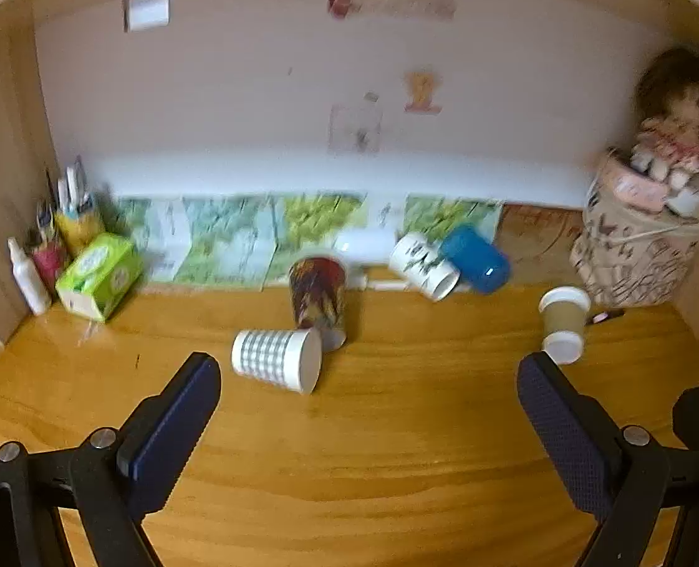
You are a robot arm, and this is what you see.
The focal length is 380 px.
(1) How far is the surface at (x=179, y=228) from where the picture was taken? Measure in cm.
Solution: Roughly 62.1 cm.
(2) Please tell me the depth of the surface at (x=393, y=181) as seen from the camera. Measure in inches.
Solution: I'd estimate 21.9 in.
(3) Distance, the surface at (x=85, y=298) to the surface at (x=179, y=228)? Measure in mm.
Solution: approx 221 mm
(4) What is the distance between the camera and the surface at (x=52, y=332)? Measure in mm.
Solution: Around 463 mm.
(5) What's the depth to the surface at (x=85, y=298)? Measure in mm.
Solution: Depth: 453 mm.
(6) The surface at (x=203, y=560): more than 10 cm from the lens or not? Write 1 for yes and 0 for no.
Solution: 1
